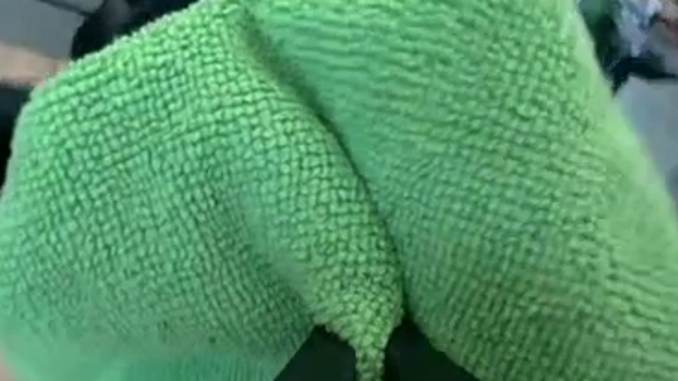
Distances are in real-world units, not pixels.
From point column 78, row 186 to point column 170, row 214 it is 0.6 inches.
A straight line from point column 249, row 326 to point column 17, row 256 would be 1.7 inches long.
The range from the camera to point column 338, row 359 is 3.2 inches.
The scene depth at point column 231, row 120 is 3.8 inches.
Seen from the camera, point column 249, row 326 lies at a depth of 4.1 inches.
